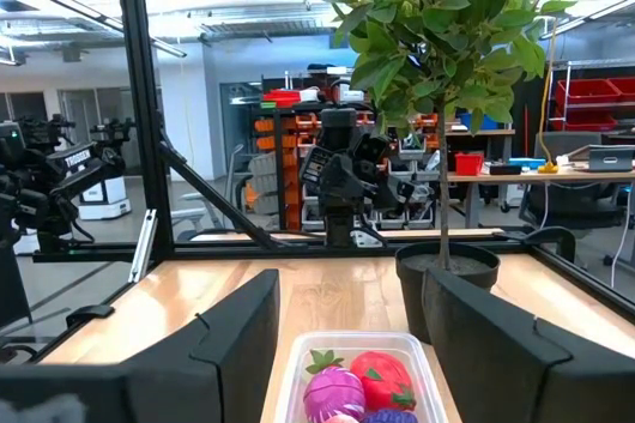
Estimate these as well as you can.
required lateral move for the red fruit at column 376, row 367: right
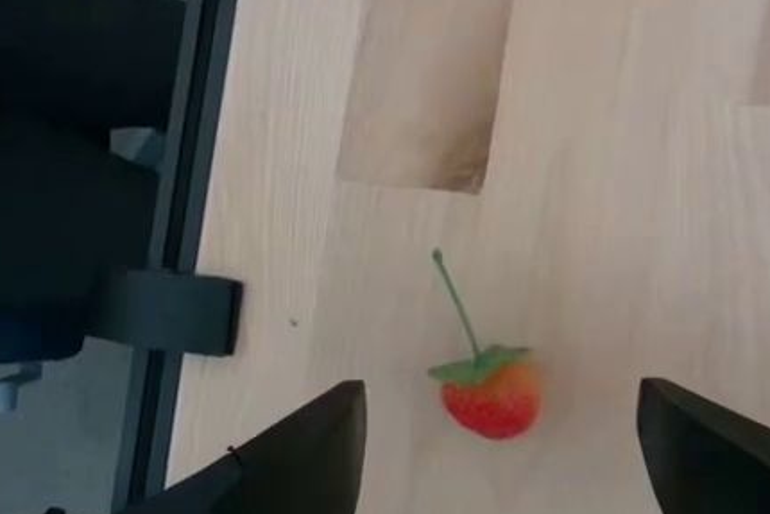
required lateral move for the green stem at column 436, row 255: left
